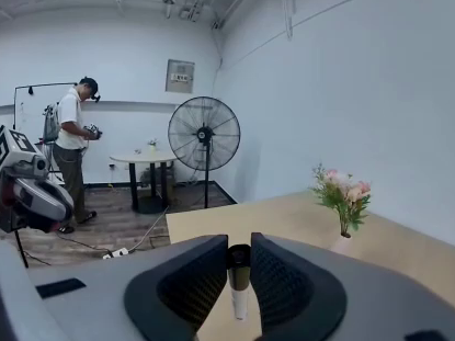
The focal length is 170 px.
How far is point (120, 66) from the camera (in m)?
2.061
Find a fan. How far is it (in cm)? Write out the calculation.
Pixel: (203, 127)
Endpoints: (182, 163), (239, 129)
Size in the image = sqrt((239 - 182)^2 + (163 - 129)^2) = 66 px
Real size ≈ 70.3 cm
Depth = focal length * real size / size in the image = 170 * 70.3 / 66 = 181.1 cm
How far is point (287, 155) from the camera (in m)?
1.412
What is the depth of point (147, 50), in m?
2.206
